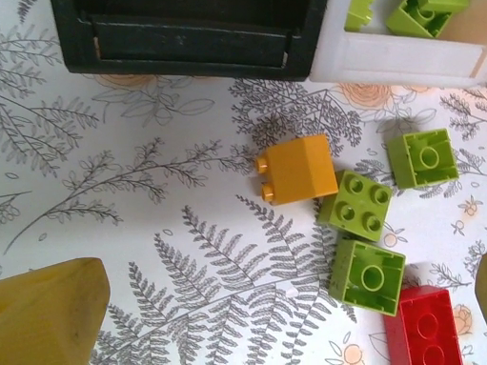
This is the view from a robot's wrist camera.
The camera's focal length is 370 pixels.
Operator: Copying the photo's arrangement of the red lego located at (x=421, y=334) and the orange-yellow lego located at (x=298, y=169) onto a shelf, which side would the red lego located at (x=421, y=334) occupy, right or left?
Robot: right
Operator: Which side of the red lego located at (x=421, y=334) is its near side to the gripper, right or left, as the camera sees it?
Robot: left
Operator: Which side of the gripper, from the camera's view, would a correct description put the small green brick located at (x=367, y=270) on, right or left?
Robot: right
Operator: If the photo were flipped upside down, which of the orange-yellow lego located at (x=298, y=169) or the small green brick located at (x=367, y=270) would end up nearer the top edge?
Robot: the small green brick
